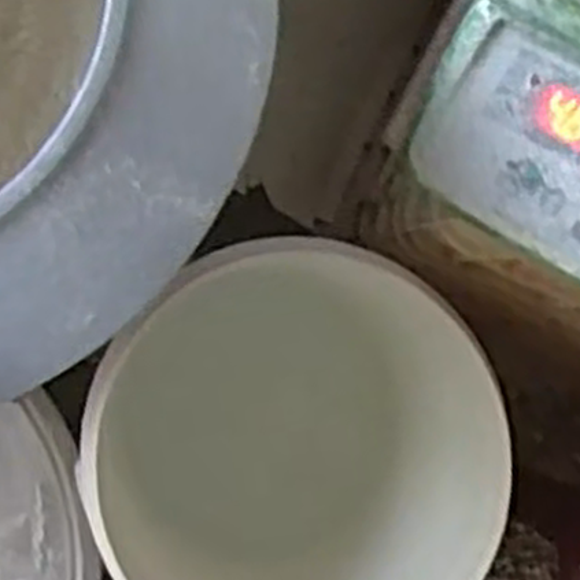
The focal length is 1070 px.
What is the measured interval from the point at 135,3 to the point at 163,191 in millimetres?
76

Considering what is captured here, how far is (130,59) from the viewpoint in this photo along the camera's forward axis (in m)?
0.41

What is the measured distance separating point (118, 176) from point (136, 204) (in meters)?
0.01

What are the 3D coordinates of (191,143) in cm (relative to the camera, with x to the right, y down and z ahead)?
(-4.0, -5.9, 42.7)

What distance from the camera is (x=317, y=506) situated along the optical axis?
1.08 meters

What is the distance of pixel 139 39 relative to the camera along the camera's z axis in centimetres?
41.1

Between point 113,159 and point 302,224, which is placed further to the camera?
point 302,224

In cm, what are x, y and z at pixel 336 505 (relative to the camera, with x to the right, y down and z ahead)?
(4.2, 20.3, 107.6)

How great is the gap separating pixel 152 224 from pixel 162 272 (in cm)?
2.2

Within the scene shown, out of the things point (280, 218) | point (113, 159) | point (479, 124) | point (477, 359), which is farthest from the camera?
point (280, 218)

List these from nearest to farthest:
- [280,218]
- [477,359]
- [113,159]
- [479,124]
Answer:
[113,159], [479,124], [477,359], [280,218]

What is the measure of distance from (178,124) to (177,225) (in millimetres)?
41

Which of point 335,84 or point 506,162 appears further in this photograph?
point 335,84

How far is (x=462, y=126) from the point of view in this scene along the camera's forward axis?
1.712ft

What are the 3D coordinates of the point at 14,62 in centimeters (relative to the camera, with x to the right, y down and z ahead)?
(-16.4, -13.5, 61.4)

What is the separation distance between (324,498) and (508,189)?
60.0 cm

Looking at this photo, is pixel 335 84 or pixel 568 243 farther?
pixel 335 84

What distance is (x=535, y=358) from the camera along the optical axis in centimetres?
120.3

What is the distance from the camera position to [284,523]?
1078 mm

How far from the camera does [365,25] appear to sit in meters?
1.14

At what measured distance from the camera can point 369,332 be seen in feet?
3.44

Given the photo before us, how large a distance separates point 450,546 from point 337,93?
0.51 meters

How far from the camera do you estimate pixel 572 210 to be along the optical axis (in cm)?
53.6
